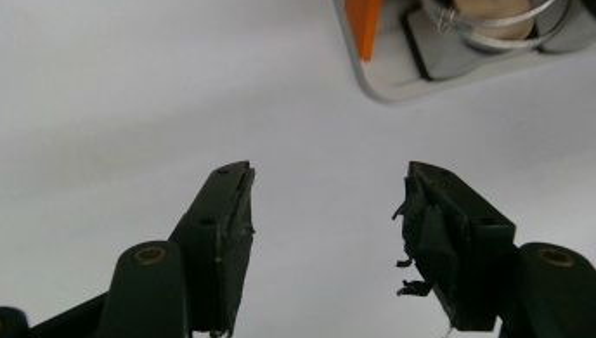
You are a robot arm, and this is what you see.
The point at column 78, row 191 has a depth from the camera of 0.218 metres.
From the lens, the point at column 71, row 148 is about 0.219 metres away.
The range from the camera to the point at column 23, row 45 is 0.217 metres.
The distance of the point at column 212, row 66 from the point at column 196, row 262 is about 0.187 metres.
